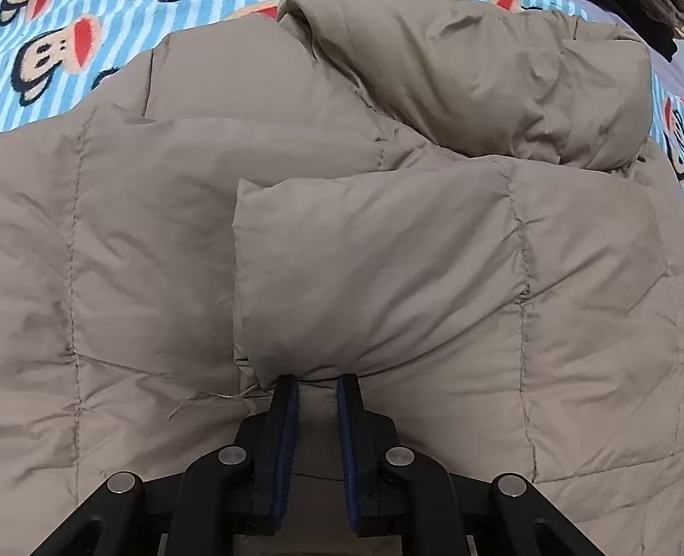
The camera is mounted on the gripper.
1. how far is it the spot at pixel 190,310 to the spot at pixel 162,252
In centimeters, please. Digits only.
1.8
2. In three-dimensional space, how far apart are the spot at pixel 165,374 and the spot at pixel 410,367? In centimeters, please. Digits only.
6.9
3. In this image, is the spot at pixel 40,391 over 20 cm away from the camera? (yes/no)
no
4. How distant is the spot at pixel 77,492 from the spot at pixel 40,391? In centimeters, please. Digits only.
3.2
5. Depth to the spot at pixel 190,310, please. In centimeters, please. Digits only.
9.0
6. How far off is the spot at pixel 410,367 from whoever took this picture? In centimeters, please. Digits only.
10.3
